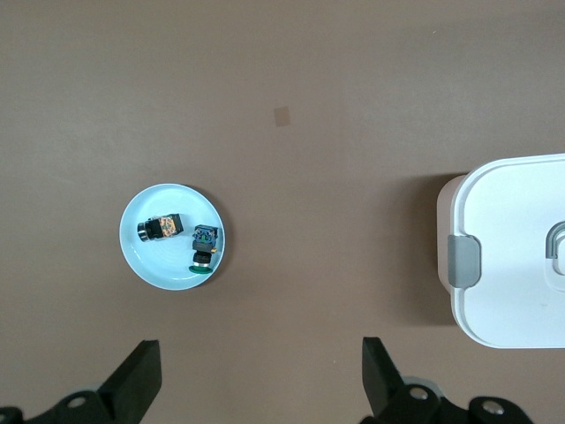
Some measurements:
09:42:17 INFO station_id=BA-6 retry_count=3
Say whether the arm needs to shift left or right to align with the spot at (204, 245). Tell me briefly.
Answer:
Easy: left.
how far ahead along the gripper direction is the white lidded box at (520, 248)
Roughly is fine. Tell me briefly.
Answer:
Roughly 24cm ahead of the tips.
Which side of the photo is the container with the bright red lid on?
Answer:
The container is on the right side, but its lid is white, not red.
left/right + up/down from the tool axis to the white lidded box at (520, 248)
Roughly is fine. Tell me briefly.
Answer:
29cm right and 0cm up should do it.
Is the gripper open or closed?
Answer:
The gripper is open.
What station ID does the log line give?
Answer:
The station ID is BA-6.
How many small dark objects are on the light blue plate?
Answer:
Two small objects
